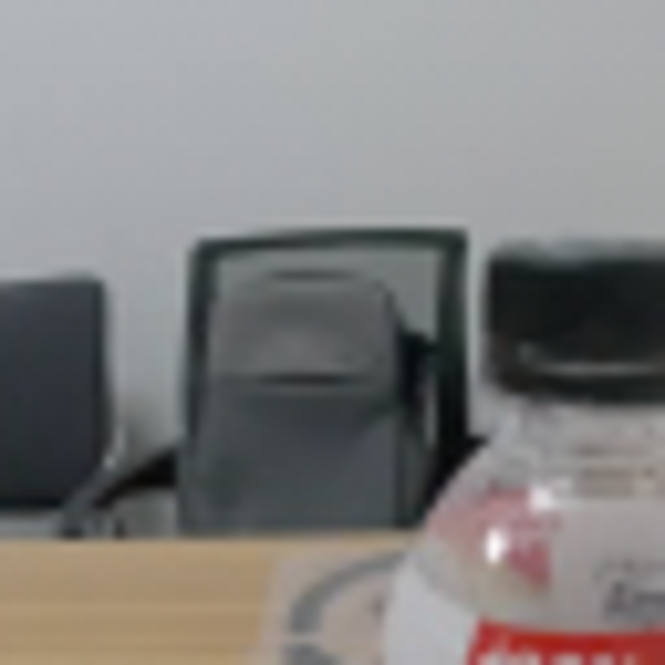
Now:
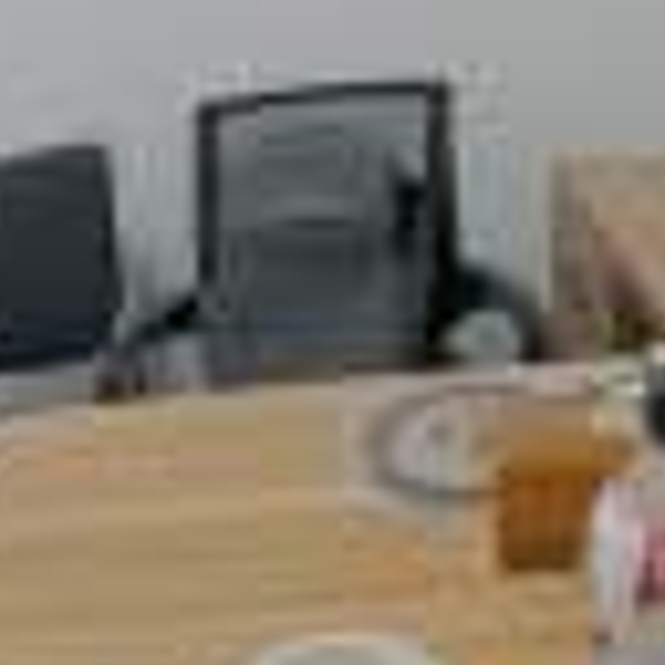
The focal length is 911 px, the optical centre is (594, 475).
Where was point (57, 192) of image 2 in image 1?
[48, 326]
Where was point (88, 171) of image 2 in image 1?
[82, 307]
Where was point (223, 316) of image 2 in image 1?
[202, 472]
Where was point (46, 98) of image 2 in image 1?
[52, 229]
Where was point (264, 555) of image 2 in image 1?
out of view
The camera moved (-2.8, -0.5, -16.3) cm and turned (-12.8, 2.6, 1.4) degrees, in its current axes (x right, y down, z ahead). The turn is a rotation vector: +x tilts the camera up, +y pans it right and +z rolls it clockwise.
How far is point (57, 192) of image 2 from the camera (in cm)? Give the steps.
In image 1: (48, 326)
Lens distortion: too large to triangulate
Estimated depth ≈ 132.4 cm
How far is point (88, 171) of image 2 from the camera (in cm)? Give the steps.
In image 1: (82, 307)
Lens distortion: too large to triangulate
Estimated depth ≈ 132.6 cm
